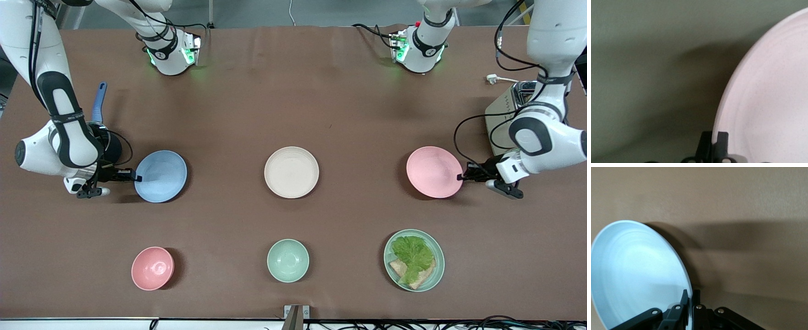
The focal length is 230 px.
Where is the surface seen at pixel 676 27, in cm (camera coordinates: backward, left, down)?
(-20.0, 2.0, -4.7)

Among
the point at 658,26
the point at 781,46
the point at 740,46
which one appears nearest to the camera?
the point at 781,46

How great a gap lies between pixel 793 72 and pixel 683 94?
0.320ft

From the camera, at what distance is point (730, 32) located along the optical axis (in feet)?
0.70

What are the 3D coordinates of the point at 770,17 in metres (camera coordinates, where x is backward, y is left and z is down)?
(-0.224, -0.073, -0.066)

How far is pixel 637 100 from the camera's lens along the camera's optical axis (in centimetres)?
19.9

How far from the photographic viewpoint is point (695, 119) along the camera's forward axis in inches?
8.49

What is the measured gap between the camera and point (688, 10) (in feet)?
0.66

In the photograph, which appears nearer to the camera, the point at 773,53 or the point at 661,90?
the point at 773,53

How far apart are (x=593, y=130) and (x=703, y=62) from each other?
10.5 cm

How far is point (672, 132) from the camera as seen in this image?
0.21 m

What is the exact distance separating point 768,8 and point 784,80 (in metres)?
0.08

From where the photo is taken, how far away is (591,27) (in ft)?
0.60

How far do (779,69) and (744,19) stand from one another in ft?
0.22

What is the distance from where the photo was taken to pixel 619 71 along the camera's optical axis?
0.631ft

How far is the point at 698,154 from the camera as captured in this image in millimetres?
133

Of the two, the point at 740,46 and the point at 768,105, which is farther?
the point at 740,46

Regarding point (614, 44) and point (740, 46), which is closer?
point (614, 44)

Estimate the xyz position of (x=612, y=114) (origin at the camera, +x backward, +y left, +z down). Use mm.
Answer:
(-195, 70, 26)

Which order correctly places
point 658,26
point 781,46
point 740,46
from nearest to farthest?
point 781,46 < point 658,26 < point 740,46

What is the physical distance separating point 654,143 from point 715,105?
0.06m

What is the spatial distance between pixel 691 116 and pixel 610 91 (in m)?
0.07

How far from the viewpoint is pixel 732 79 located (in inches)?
5.72
